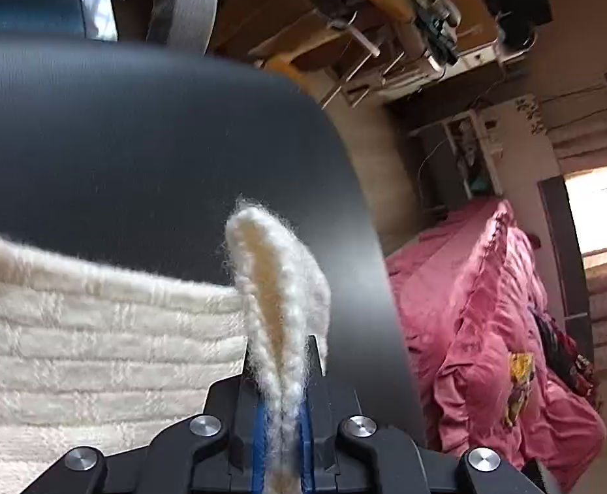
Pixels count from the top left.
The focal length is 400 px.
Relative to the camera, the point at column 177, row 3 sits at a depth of 0.315 m.
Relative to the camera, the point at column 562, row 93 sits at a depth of 2.093 m.
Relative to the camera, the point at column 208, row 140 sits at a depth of 0.279 m.
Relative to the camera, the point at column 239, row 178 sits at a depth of 0.297 m.
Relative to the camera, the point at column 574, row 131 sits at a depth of 2.118 m.
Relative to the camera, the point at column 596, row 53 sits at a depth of 1.864 m.
